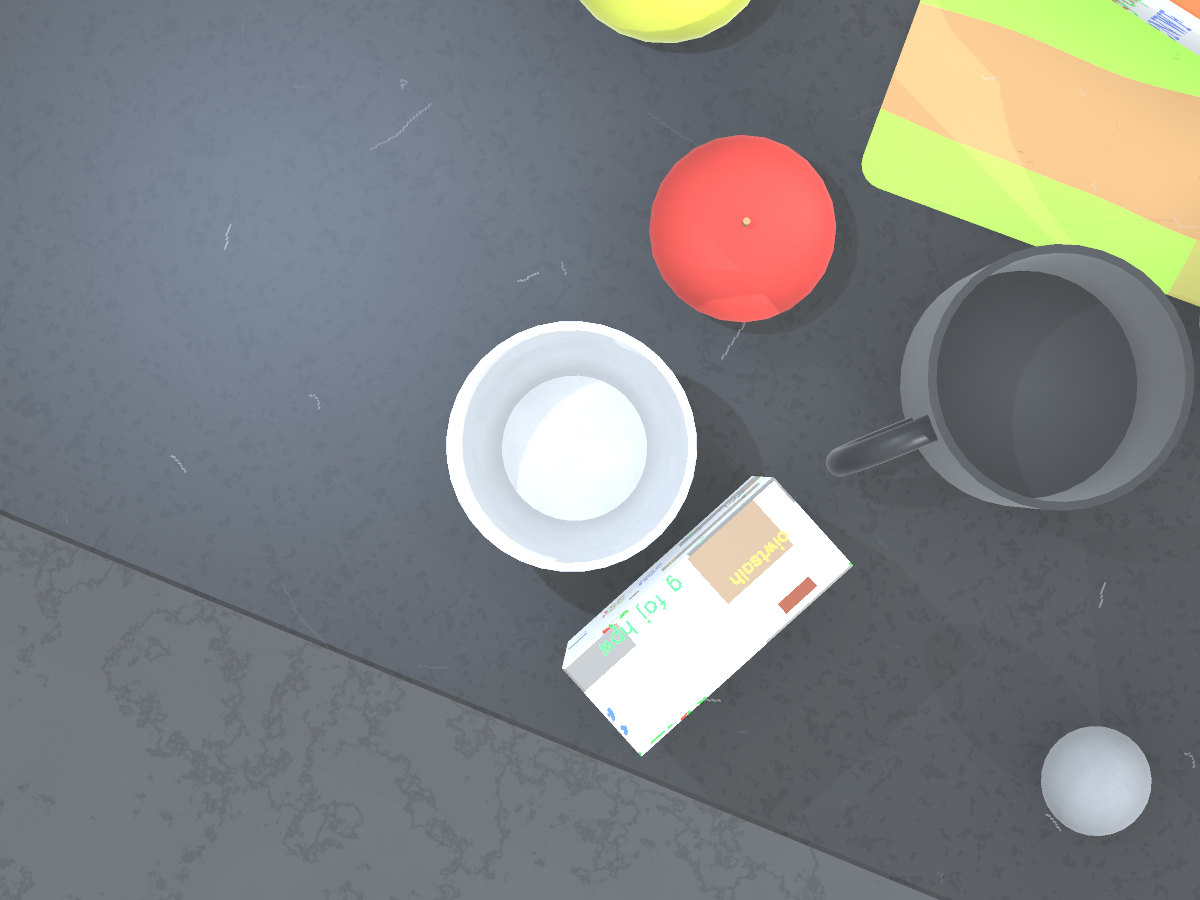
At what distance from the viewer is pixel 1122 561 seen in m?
1.315

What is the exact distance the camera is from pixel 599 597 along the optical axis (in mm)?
1316

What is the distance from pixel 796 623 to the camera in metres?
1.315

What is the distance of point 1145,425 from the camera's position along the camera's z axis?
1271mm

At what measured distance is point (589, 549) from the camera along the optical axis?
123.4 centimetres

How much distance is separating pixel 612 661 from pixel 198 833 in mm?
1146

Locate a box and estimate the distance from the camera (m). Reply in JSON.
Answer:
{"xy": [702, 611], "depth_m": 1.141}

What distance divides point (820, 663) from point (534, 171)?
211 millimetres

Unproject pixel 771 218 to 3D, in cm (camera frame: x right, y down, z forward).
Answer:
(6.1, -8.2, 125.5)

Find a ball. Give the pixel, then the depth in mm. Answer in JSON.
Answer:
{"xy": [1096, 781], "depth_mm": 1275}

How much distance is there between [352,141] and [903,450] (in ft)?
0.812

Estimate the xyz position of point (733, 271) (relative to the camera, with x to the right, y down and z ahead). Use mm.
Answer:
(47, -63, 1257)

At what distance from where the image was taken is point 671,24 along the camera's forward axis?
1.264 metres

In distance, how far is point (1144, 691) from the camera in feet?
4.314

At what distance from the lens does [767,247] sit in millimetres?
1255

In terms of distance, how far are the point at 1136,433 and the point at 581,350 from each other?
8.10 inches
